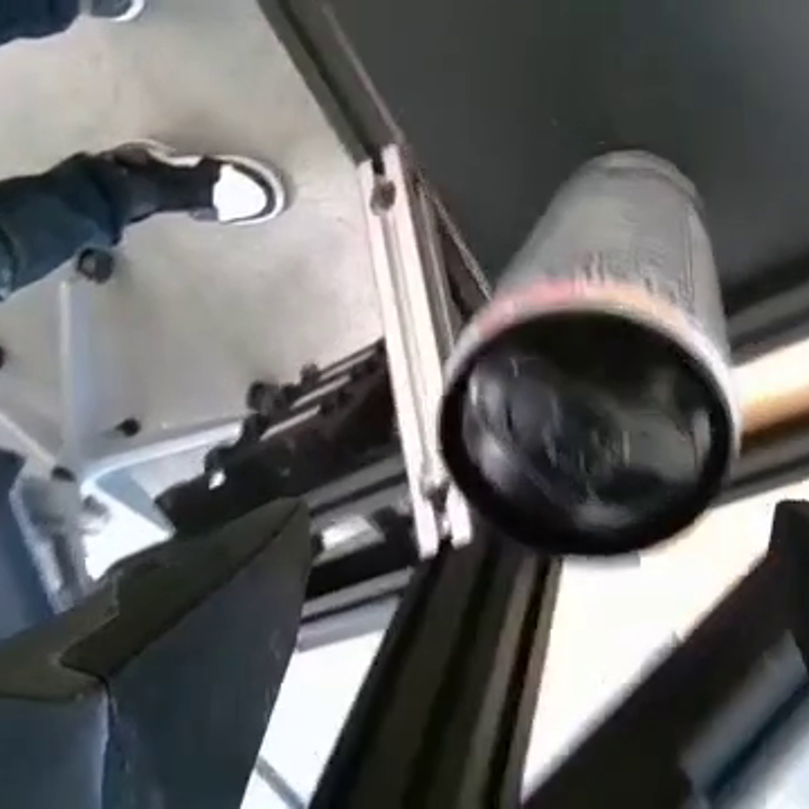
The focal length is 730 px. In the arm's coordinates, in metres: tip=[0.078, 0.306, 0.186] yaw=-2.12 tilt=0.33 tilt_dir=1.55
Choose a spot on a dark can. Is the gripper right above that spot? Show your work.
Dark can: at (607, 360)
Spot straight below the gripper: (576, 422)
Offset right in the image ≈ 0.005 m
Offset up in the image ≈ 0.013 m
Image right, in the arm's axes = (cos(yaw), sin(yaw)) = (cos(-2.12), sin(-2.12)) = (-0.522, -0.853)
Image up, in the arm's axes = (-sin(yaw), cos(yaw)) = (0.853, -0.522)
Move = offset right × image right + offset up × image up = 0.005 × (-0.522, -0.853) + 0.013 × (0.853, -0.522) = (0.008, -0.011) m
New position = tip + move = (0.078, 0.306) + (0.008, -0.011) = (0.086, 0.295) m
Distance to move = √(0.008² + (-0.011)²) = 0.014 m
Lined up (within 0.02 m)? 0.014 < 0.02, so yes
